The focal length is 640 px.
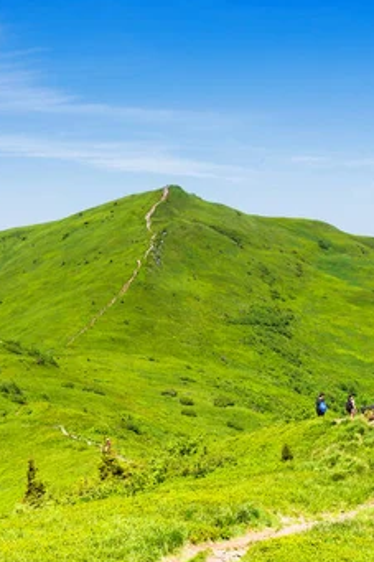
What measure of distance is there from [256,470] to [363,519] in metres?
12.4

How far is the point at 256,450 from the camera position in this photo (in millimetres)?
43708

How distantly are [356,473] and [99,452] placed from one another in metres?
27.3

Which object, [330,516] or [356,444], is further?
[356,444]

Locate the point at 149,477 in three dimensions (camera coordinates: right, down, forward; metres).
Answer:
(-2.45, 12.83, 40.40)

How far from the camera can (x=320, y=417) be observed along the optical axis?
4555cm

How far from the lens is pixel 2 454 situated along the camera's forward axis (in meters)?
59.1

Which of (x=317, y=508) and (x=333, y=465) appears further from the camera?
(x=333, y=465)

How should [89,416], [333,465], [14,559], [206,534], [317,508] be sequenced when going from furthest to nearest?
1. [89,416]
2. [333,465]
3. [317,508]
4. [206,534]
5. [14,559]

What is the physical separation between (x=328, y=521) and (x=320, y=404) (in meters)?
20.1

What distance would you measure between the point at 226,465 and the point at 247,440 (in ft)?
15.1

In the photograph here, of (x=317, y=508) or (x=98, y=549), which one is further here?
(x=317, y=508)

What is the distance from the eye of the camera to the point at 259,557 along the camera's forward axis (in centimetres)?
2175

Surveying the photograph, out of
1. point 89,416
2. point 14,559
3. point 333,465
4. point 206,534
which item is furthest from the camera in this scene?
point 89,416

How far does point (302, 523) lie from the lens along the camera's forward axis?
29027 millimetres

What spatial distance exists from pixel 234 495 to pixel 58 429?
37.9m

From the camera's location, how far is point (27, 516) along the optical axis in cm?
3205

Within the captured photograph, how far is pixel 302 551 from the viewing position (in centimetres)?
2214

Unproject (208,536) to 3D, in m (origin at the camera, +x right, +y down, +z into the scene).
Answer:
(0.90, 10.72, 25.95)

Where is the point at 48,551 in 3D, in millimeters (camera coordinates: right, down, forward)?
(-5157, 10153, 22839)

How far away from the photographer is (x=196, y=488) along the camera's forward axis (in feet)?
118

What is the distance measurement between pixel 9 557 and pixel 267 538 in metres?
11.1

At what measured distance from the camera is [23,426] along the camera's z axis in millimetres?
65140
